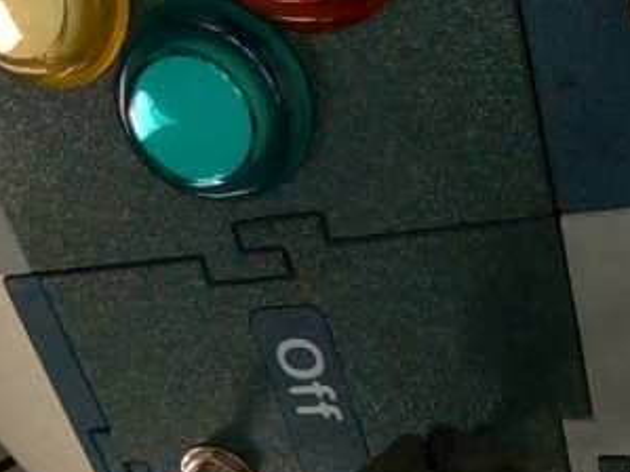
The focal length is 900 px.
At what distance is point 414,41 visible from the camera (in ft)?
0.428

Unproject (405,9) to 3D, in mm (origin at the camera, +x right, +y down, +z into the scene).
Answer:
(13, -32, 129)

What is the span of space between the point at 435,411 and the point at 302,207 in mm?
44

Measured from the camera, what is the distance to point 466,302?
0.478 feet

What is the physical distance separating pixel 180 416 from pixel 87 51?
7.4cm

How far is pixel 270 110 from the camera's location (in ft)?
0.447

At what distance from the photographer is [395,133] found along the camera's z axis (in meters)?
0.137

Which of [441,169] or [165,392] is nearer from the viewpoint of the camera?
[441,169]

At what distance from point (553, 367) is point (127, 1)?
0.090 m

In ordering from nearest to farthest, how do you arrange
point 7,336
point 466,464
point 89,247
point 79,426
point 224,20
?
1. point 466,464
2. point 224,20
3. point 89,247
4. point 79,426
5. point 7,336

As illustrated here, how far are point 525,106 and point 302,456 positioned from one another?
0.272 feet

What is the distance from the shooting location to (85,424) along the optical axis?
0.192 metres

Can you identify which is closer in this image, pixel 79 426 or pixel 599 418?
pixel 599 418

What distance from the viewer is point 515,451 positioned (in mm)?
156

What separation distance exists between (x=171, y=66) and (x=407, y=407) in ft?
0.234

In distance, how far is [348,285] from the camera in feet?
0.500

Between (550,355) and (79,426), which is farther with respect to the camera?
(79,426)

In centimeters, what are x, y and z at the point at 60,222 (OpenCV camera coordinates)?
(-4.6, -0.2, 16.8)

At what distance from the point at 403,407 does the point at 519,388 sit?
22 millimetres

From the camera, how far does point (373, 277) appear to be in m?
0.150

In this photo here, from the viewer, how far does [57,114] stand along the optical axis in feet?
0.517

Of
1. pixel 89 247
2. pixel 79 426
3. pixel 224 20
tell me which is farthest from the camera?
pixel 79 426

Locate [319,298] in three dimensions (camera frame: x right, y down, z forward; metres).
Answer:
(0.001, 0.011, 0.156)
